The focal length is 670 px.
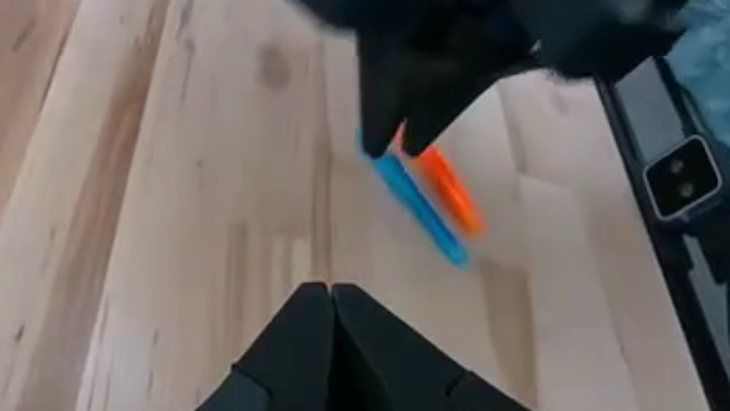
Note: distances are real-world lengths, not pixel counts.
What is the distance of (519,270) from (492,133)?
9.9 centimetres

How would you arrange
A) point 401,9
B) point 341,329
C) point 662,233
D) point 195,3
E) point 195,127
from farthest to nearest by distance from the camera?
point 662,233
point 195,3
point 195,127
point 401,9
point 341,329

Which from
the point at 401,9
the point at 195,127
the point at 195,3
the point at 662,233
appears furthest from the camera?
the point at 662,233

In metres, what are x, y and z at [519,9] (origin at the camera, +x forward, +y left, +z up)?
(0.279, -0.061, 0.079)

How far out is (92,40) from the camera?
32.0cm

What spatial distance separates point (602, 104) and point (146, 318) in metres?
0.378

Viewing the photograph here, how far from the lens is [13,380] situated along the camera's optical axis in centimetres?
21.7

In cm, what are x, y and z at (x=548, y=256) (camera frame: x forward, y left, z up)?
(38.4, -9.9, -2.8)

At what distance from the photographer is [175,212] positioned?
0.941 ft

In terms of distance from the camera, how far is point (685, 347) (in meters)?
0.393

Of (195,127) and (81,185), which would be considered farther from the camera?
(195,127)

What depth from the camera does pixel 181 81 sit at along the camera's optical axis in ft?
1.089

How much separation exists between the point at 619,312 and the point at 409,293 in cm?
13.3

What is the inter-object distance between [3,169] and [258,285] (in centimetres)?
11.6

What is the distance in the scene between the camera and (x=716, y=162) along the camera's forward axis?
1.375ft

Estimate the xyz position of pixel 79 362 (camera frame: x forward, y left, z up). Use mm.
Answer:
(232, 103, -57)

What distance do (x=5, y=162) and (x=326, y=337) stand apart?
23.0 centimetres

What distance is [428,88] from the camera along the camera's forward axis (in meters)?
0.318

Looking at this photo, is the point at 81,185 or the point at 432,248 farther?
the point at 432,248

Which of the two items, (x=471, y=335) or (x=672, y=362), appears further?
(x=672, y=362)

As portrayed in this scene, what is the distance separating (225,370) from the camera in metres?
0.257

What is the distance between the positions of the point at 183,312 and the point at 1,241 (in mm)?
75

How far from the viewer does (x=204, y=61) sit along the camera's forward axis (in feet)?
1.143
